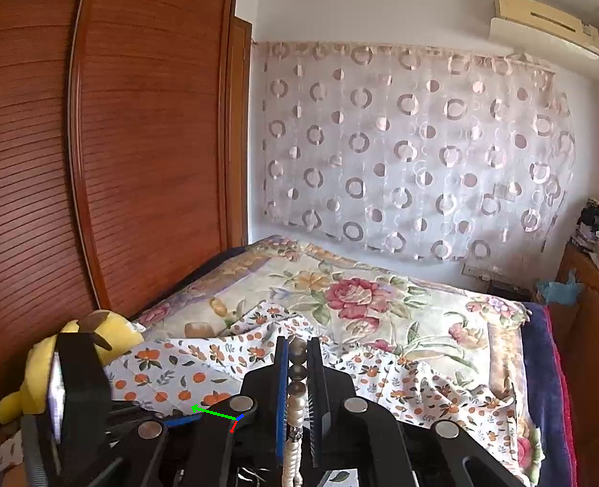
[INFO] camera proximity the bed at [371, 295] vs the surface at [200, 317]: surface at [200, 317]
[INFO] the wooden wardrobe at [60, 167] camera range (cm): 64.2
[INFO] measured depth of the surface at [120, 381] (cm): 37.5
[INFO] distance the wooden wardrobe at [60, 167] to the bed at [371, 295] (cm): 121.3
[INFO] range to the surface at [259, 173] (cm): 232.6
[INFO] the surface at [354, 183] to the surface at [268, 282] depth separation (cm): 84.1
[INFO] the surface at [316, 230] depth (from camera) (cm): 227.3
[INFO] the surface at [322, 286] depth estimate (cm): 122.4
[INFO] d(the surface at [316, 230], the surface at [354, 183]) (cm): 48.3
